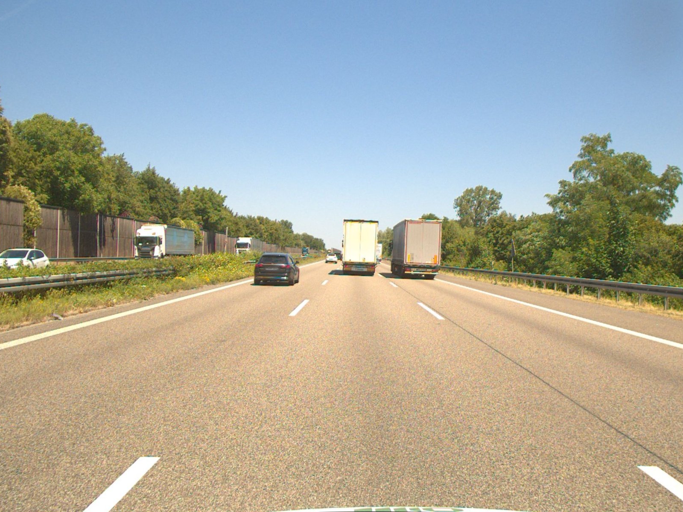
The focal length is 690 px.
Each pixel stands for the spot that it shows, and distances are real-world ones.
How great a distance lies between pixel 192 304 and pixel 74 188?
53349 millimetres

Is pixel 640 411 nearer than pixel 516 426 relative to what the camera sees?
No

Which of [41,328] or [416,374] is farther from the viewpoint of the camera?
[41,328]

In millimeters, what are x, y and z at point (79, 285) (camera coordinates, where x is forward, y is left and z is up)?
(20180, 7520, -805)

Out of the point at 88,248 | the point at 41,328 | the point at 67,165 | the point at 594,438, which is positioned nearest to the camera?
the point at 594,438

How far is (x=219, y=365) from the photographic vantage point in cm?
971

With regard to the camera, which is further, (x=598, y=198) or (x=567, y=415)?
(x=598, y=198)

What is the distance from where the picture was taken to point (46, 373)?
29.3 feet

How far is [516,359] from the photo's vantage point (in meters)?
10.2

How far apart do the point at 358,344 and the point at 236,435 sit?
19.7 feet

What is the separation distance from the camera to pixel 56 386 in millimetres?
8045

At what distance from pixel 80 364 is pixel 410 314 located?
396 inches

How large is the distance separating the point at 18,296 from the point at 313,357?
9774 millimetres

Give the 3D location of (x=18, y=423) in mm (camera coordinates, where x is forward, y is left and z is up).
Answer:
(6366, 2912, -1438)

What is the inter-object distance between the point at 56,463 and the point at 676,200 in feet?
153

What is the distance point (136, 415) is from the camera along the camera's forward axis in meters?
6.59

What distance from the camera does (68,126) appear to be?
7079 centimetres

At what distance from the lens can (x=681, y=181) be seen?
144 feet

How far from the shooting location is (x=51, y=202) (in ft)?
224

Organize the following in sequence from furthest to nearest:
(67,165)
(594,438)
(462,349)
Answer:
(67,165), (462,349), (594,438)

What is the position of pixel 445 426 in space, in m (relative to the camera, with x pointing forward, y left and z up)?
(6.16, -0.94, -1.46)

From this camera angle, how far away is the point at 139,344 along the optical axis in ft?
37.8

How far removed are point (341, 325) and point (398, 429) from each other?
896 cm
